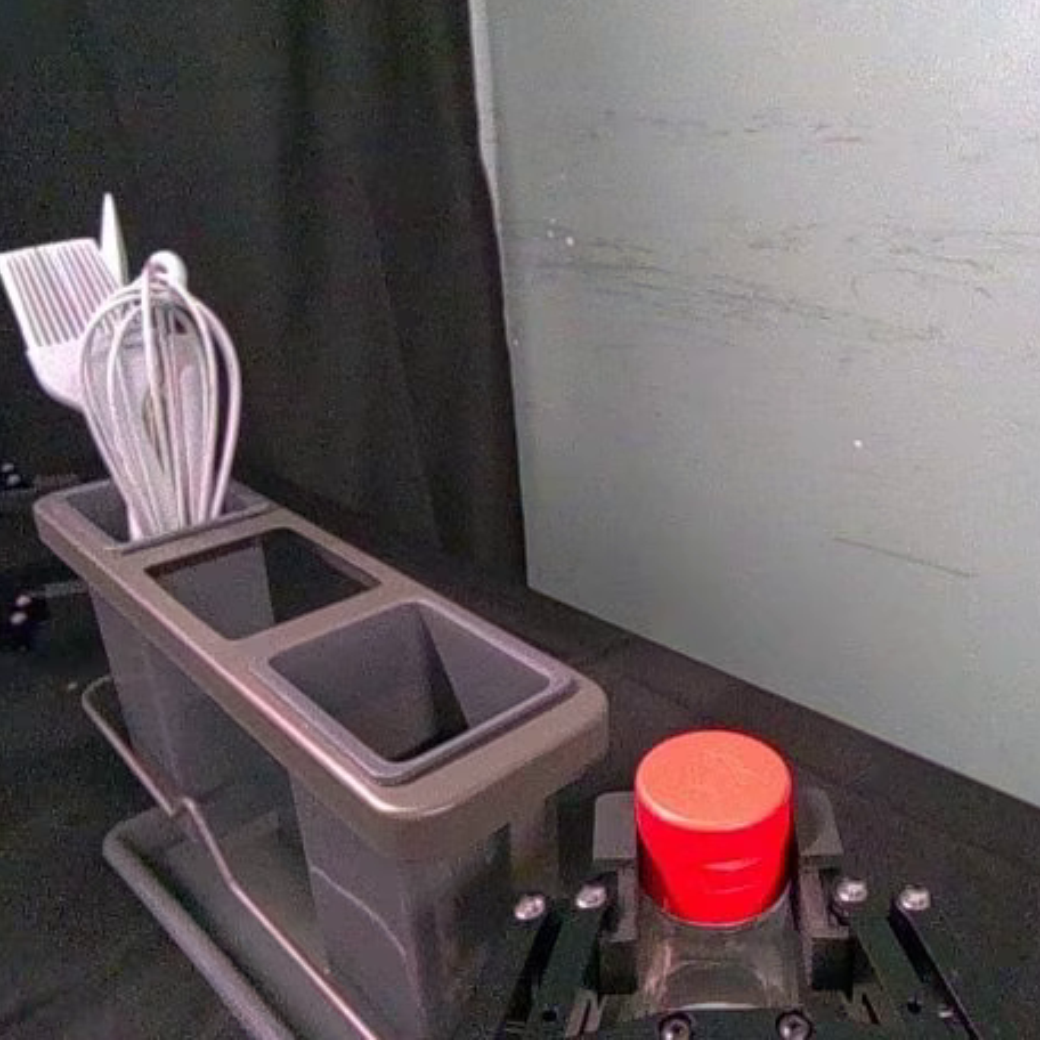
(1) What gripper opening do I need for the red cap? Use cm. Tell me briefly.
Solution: 2.4 cm
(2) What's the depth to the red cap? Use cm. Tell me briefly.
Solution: Around 13.2 cm.
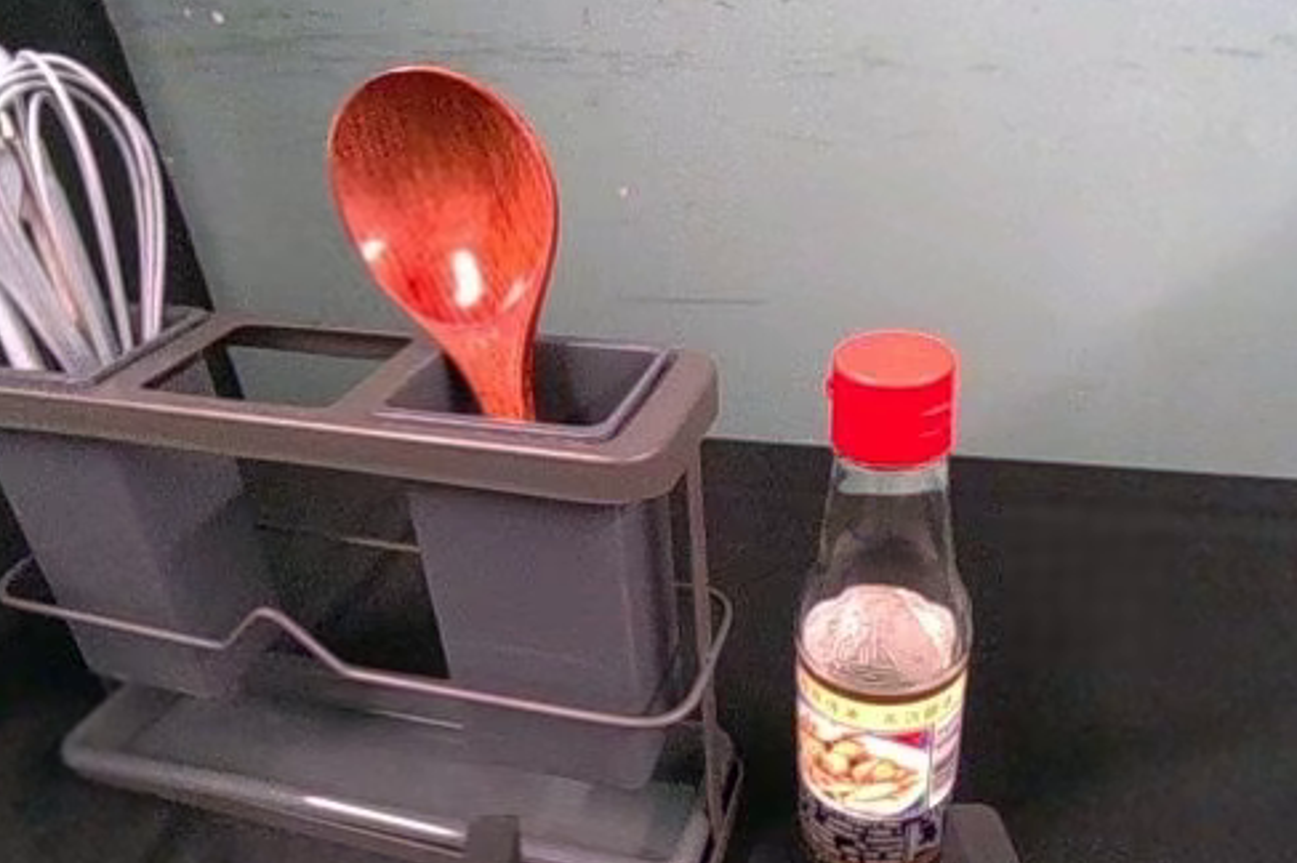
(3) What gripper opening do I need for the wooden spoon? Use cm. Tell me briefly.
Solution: 7.3 cm
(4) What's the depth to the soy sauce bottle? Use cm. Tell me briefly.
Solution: Around 27.5 cm.
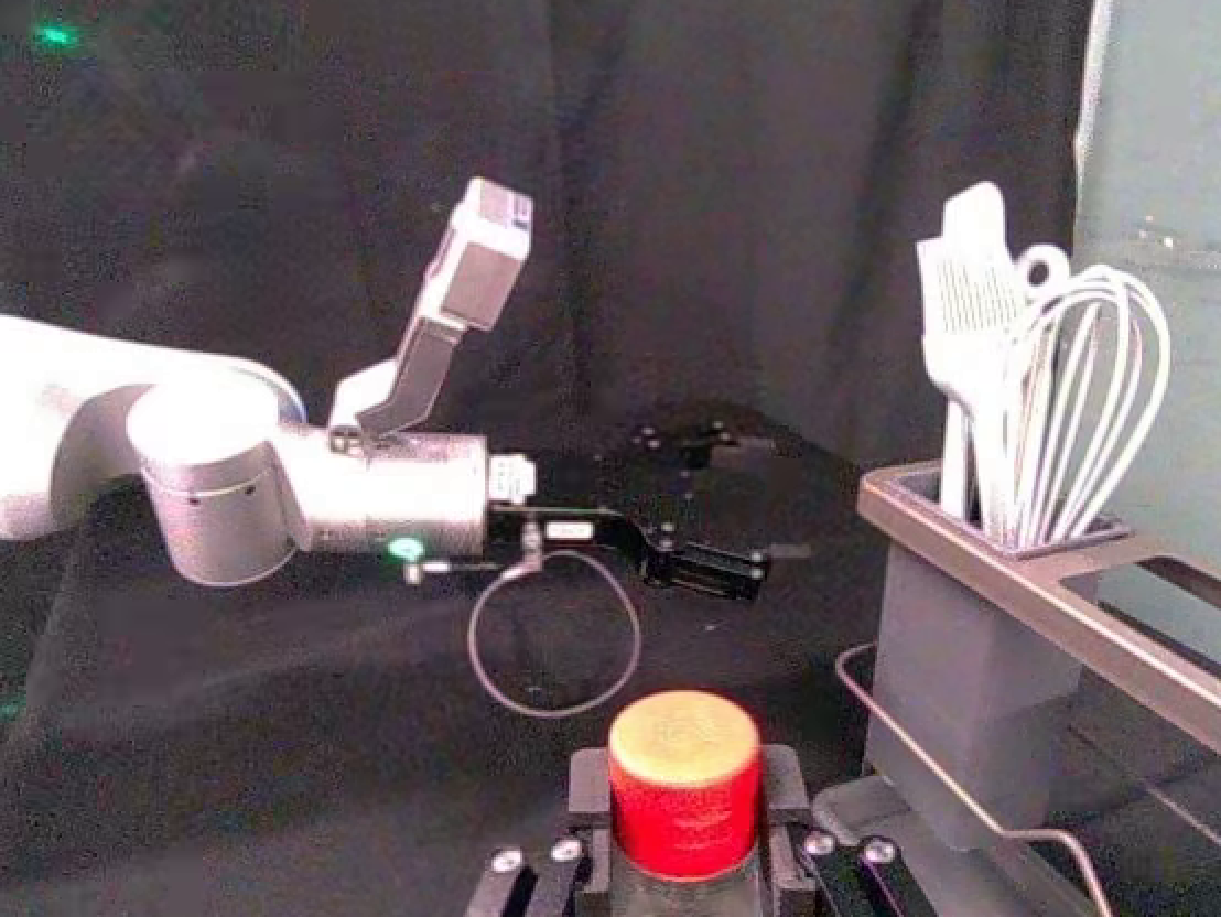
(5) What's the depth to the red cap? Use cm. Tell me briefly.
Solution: Around 12.7 cm.
